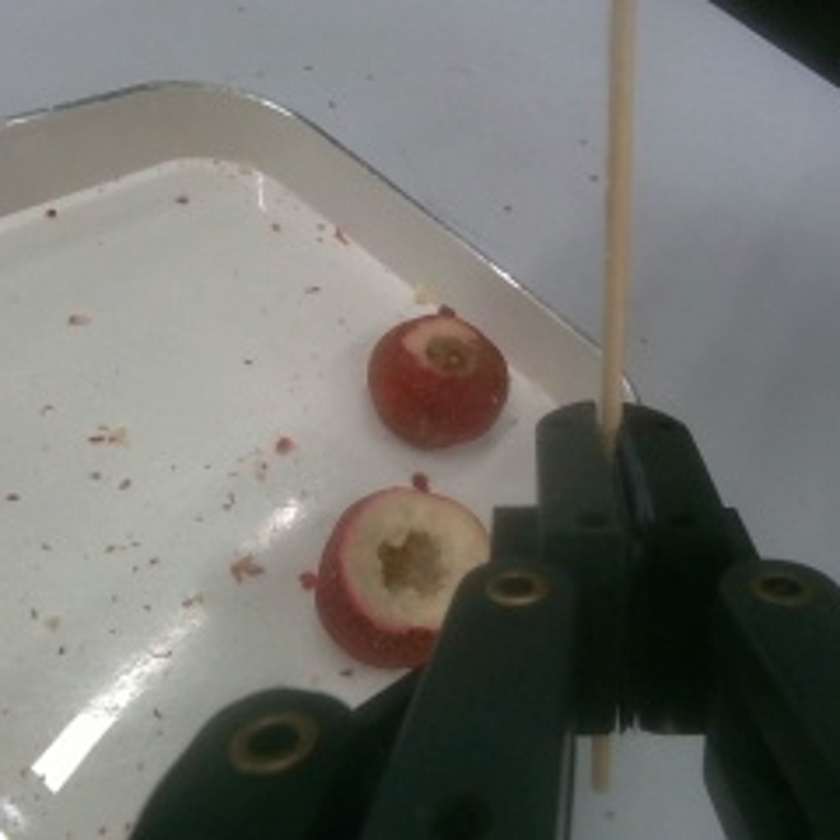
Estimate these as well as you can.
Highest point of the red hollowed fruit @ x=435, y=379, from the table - 23 mm
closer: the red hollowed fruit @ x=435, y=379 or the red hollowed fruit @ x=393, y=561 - the red hollowed fruit @ x=393, y=561
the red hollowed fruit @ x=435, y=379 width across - 29 mm
